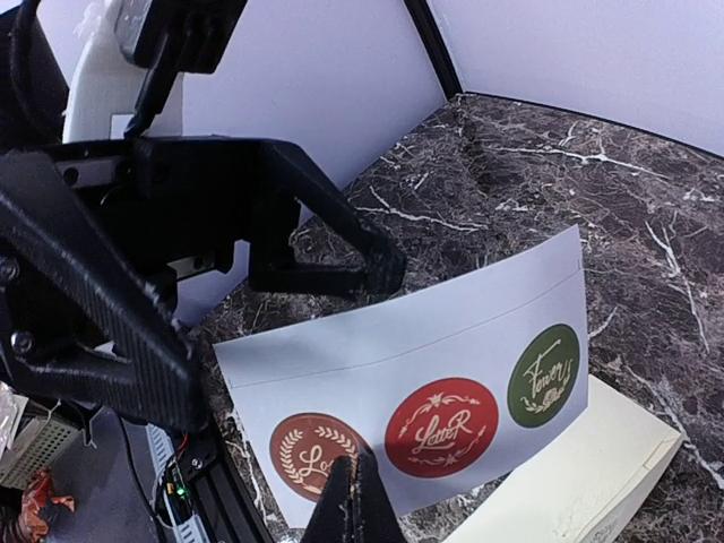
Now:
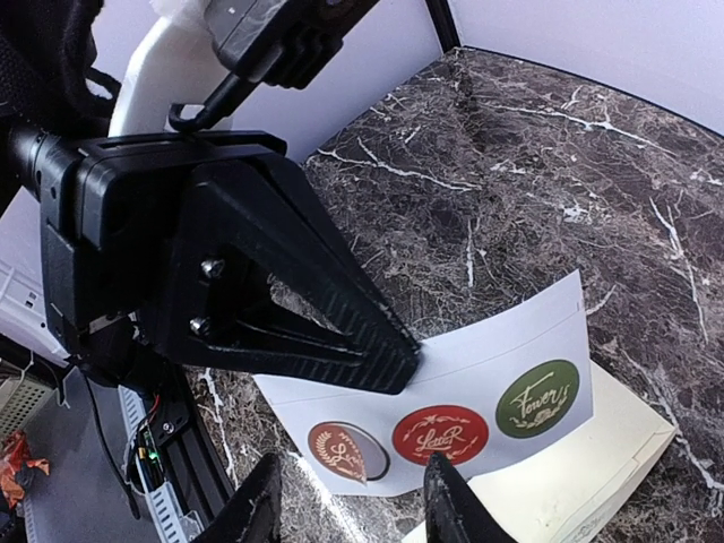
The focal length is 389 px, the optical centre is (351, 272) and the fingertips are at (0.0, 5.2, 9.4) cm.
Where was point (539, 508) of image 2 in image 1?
[555, 519]
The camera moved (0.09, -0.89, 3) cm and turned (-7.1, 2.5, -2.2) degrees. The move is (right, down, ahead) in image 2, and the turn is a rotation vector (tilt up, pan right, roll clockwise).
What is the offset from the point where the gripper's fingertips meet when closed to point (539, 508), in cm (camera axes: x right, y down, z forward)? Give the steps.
Same point in image 1: (555, 519)
Lens distortion: too large to triangulate
Depth ≈ 23.5 cm
Right of the camera ≈ 14.3 cm
Down from the camera ≈ 18.0 cm
Offset = (right, down, depth) − fingertips = (14.3, 18.0, 23.5) − (0.0, 5.2, 9.4) = (14.3, 12.8, 14.1) cm
If I closed now, would that point be between the fingertips? no
